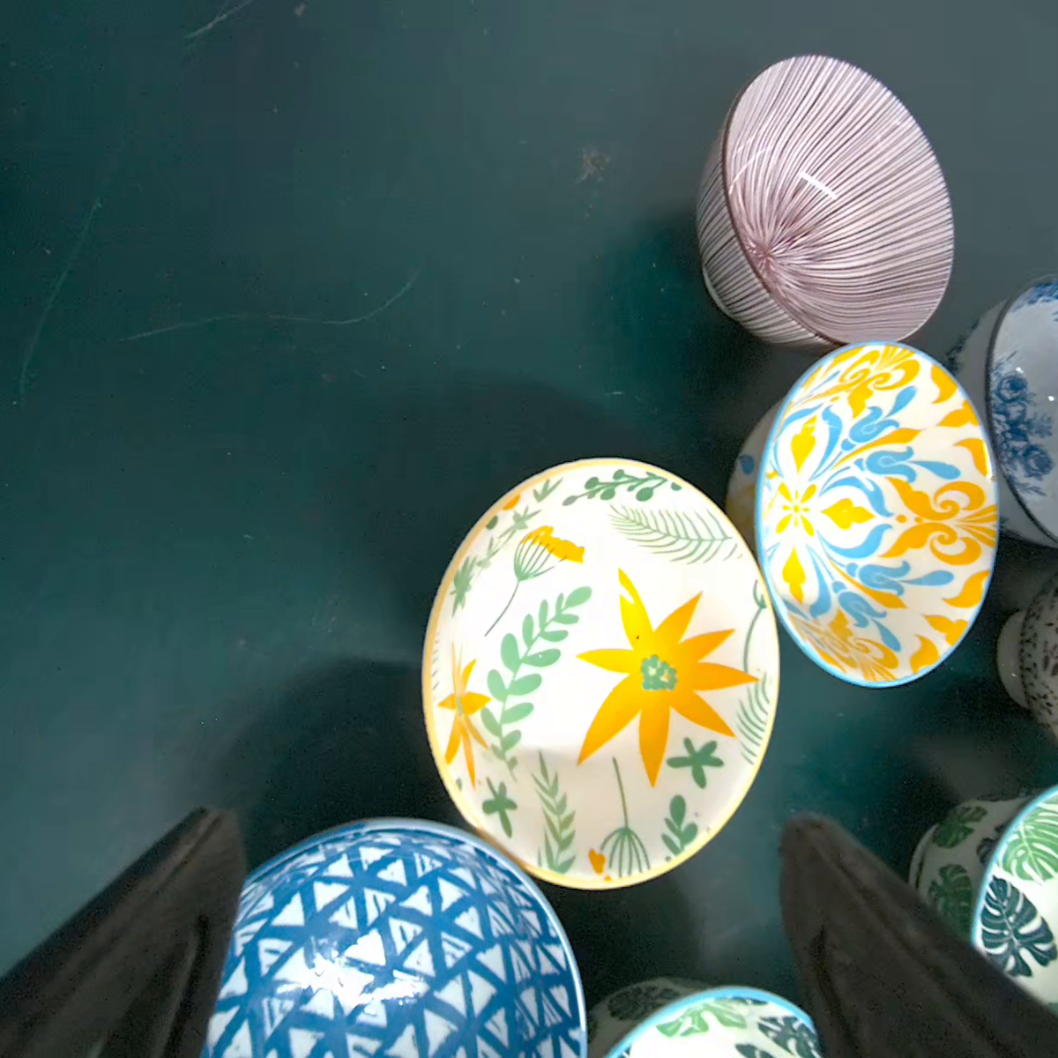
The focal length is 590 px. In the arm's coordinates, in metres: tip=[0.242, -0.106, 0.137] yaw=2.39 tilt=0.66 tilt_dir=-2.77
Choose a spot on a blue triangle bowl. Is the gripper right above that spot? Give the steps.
Blue triangle bowl: at (397, 942)
Spot straight below the gripper: (431, 741)
Error right in the picture ≈ -0.003 m
Error up in the picture ≈ -0.069 m
Picture right, in the arm's axes = (cos(yaw), sin(yaw)) = (cos(2.39), sin(2.39)) = (-0.731, 0.683)
Picture up, in the arm's axes = (-sin(yaw), cos(yaw)) = (-0.683, -0.731)
Move = error right · picture right + error up · picture up = -0.003 · (-0.731, 0.683) + (-0.069) · (-0.683, -0.731) = (0.049, 0.048) m
Goal = tip + move = (0.242, -0.106) + (0.049, 0.048) = (0.291, -0.058) m
Distance to move = √(0.049² + 0.048²) = 0.069 m
Lined up (within 0.02 m)? 0.069 ≥ 0.02, so no
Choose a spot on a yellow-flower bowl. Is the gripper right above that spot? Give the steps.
Yellow-flower bowl: at (599, 674)
Spot straight below the gripper: (431, 741)
Error right in the picture ≈ 0.073 m
Error up in the picture ≈ 0.008 m
Picture right, in the arm's axes = (cos(yaw), sin(yaw)) = (cos(2.39), sin(2.39)) = (-0.731, 0.683)
Picture up, in the arm's axes = (-sin(yaw), cos(yaw)) = (-0.683, -0.731)
Move = error right · picture right + error up · picture up = 0.073 · (-0.731, 0.683) + 0.008 · (-0.683, -0.731) = (-0.059, 0.044) m
Goal = tip + move = (0.242, -0.106) + (-0.059, 0.044) = (0.183, -0.062) m
Distance to move = √((-0.059)² + 0.044²) = 0.074 m
Lined up (within 0.02 m)? 0.074 ≥ 0.02, so no
